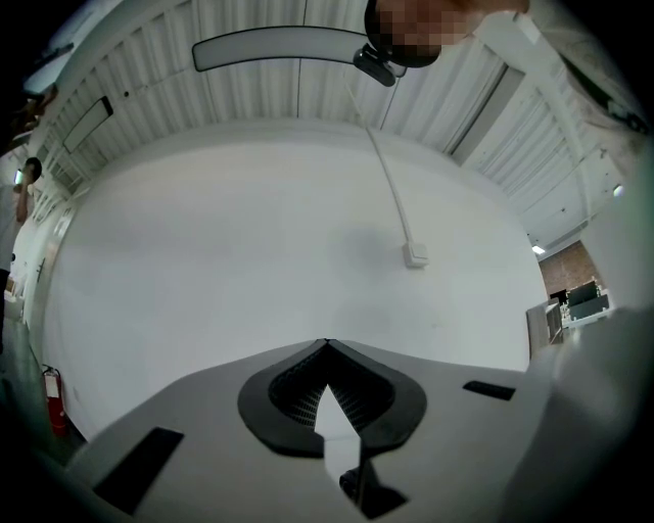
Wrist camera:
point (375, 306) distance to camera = 46 centimeters
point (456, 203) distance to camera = 78 centimeters
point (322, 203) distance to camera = 60 centimeters
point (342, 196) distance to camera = 63 centimeters
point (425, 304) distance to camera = 49 centimeters
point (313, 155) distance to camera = 74 centimeters
